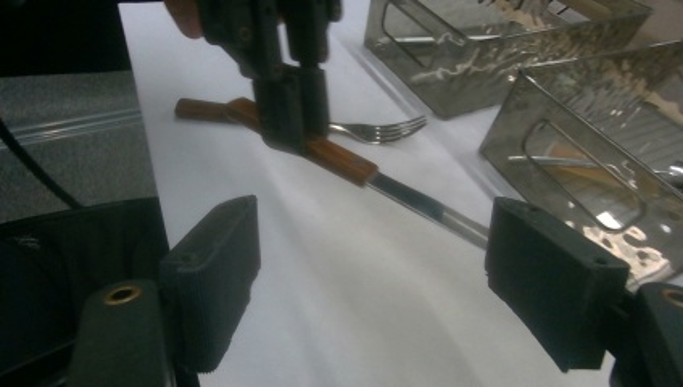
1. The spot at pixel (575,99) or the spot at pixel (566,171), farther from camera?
The spot at pixel (575,99)
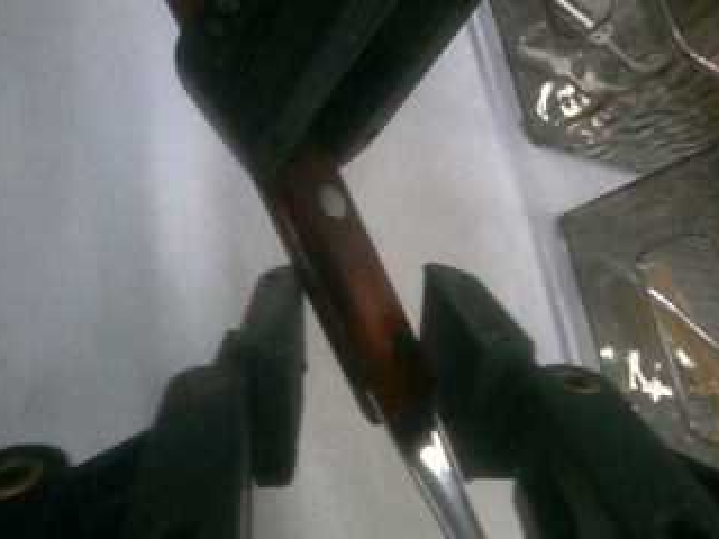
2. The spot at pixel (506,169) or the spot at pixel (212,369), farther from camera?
The spot at pixel (506,169)
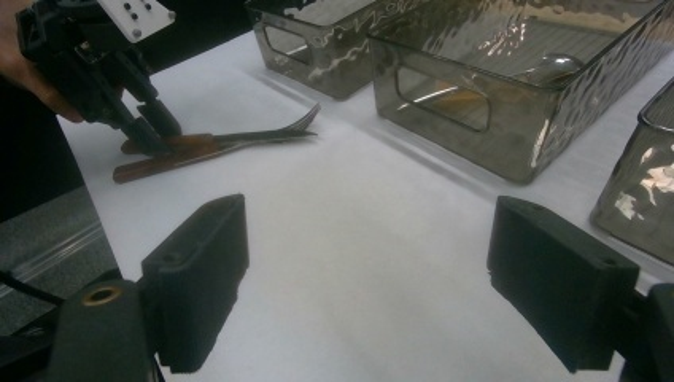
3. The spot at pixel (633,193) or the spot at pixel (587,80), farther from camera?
The spot at pixel (587,80)
